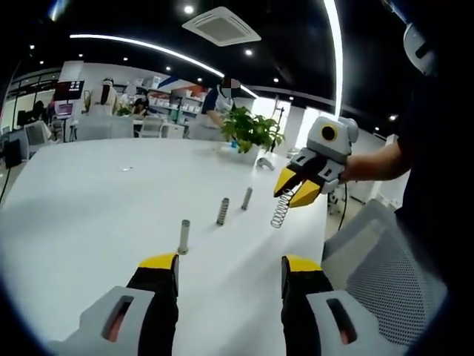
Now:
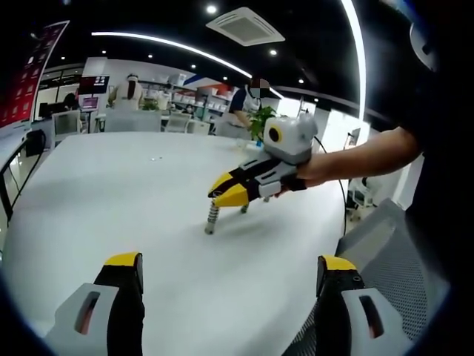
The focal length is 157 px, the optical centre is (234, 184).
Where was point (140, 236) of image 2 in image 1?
[112, 261]
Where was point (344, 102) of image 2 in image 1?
[320, 100]
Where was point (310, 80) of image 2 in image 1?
[286, 79]
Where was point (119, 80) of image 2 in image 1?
[94, 84]
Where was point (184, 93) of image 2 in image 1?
[158, 96]
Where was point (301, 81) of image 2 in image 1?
[276, 80]
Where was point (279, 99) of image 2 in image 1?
[254, 98]
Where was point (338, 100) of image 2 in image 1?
[314, 98]
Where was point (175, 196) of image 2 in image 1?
[146, 210]
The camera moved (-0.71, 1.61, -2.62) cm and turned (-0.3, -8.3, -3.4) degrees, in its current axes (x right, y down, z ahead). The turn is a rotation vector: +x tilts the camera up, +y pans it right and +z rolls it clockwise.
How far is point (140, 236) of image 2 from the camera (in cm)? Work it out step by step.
Same point in image 1: (112, 261)
Lens distortion: too large to triangulate
Estimated depth ≈ 19.1 cm
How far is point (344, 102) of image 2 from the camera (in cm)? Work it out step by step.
Same point in image 1: (320, 100)
Lens distortion: too large to triangulate
Estimated depth ≈ 363.5 cm
